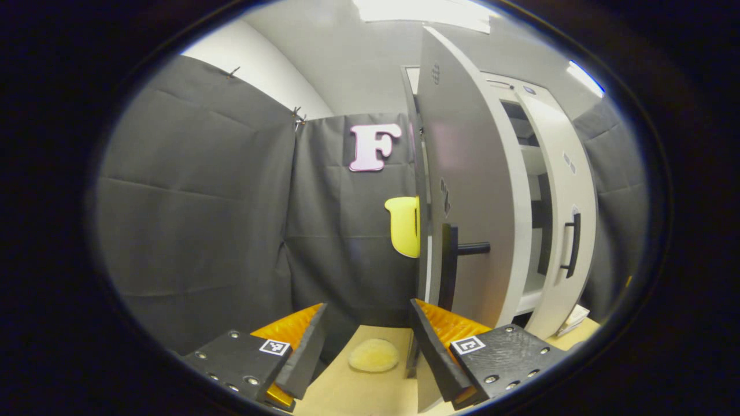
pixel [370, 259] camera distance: 0.852 metres
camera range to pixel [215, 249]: 0.532 metres
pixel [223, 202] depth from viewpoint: 0.592 metres
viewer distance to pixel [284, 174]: 0.959 metres
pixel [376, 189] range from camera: 0.915 metres
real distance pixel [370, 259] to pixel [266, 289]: 0.551 metres
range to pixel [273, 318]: 0.697 metres
